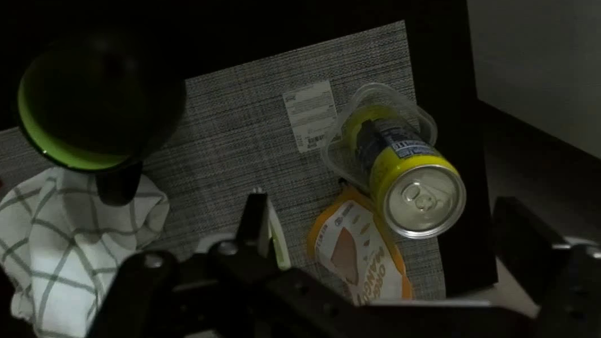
I need the actual distance from the surface at (128, 139) to the surface at (220, 187), not the on-screen one. Report lengths in centimeters.
=> 15.0 cm
Which one is closer up, the surface at (257, 102) or the surface at (376, 330)?
=> the surface at (376, 330)
Which is nearer in depth, the surface at (116, 104) or the surface at (314, 136)?
=> the surface at (116, 104)
